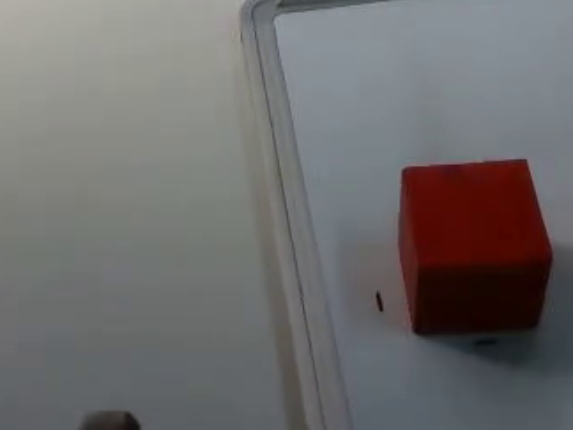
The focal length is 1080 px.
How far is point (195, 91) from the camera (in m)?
0.56
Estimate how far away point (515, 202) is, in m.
0.42
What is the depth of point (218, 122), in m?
0.55
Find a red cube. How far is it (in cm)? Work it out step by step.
Position in the image: (476, 253)
Edges: (469, 163), (480, 331)
Size in the image = √((480 − 469)² + (331 − 163)²) = 168 px
True size ≈ 6.8 cm
Depth = focal length × true size / size in the image = 1080 × 6.8 / 168 = 43.7 cm
